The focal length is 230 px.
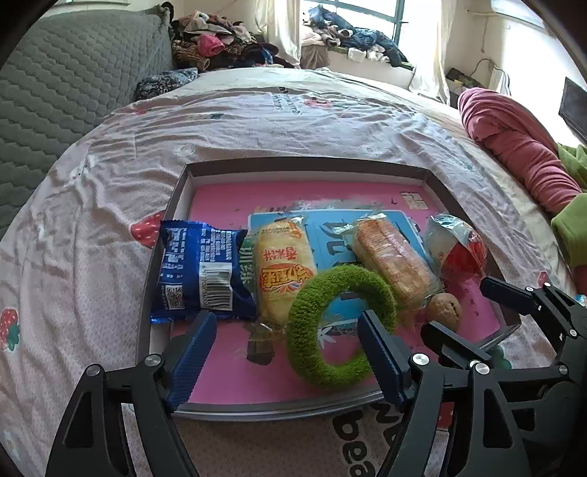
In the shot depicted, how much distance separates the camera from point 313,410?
0.091 m

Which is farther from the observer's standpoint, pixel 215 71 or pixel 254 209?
pixel 215 71

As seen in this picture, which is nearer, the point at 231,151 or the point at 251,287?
the point at 251,287

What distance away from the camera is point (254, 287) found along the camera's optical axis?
14.7cm

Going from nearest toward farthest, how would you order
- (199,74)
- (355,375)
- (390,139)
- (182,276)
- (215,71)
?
(355,375) → (182,276) → (390,139) → (199,74) → (215,71)

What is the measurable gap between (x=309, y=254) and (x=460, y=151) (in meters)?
0.521

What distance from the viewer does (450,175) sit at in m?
0.319

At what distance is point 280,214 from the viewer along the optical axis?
21.8 centimetres

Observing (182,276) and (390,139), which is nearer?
(182,276)

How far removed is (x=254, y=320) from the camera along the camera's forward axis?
0.147 metres

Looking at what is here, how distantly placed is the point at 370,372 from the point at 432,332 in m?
0.045

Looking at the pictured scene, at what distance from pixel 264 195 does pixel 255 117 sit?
0.222 metres

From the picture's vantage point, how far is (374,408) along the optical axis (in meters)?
0.115

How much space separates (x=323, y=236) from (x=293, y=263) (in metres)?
0.062

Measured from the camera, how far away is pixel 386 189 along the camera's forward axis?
0.858 ft

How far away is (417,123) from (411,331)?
55.4cm

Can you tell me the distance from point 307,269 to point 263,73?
113.8cm

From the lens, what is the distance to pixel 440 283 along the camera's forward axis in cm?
17.9

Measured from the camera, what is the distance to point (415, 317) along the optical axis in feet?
0.512

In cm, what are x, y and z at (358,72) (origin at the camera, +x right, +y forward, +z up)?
(72.2, 198.1, 184.7)

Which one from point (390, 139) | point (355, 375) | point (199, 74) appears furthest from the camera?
point (199, 74)

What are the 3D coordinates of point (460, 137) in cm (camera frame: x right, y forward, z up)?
(55.9, 56.2, 35.0)

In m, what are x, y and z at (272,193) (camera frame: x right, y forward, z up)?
(-0.022, 0.237, 0.048)
